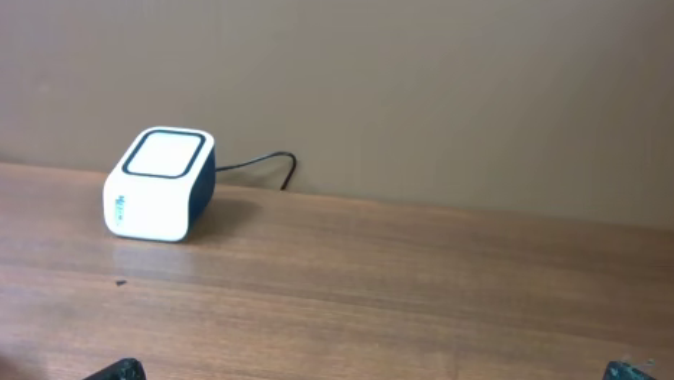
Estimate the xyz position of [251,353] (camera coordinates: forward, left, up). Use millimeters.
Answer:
(355, 64, -124)

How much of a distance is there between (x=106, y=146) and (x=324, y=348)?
1.511 ft

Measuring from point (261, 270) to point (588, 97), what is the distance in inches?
17.25

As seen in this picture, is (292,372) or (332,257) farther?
(332,257)

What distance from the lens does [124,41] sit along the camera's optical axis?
60.3 centimetres

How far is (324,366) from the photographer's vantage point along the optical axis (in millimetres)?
347

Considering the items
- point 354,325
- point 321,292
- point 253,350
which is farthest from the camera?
point 321,292

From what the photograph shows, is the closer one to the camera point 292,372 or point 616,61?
point 292,372

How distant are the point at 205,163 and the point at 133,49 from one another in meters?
0.198

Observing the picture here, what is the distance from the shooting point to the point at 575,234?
574mm

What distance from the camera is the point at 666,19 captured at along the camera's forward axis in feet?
1.688

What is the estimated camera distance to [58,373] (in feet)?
1.082

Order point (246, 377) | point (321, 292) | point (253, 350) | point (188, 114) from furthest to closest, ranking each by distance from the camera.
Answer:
1. point (188, 114)
2. point (321, 292)
3. point (253, 350)
4. point (246, 377)

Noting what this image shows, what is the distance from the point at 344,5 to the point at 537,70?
243 millimetres

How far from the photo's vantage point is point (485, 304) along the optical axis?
429 mm

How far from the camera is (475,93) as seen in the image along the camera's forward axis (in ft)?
1.875

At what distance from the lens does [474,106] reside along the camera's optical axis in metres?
0.578

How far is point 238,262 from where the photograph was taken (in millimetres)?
474

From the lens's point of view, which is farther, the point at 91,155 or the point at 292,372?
the point at 91,155

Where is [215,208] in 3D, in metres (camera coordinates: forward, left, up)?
(0.584, 0.147, -0.024)

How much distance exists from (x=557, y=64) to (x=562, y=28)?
0.133 ft

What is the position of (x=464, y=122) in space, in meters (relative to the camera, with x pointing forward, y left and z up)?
(0.587, -0.162, 0.086)

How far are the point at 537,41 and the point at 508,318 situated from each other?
33.0 cm
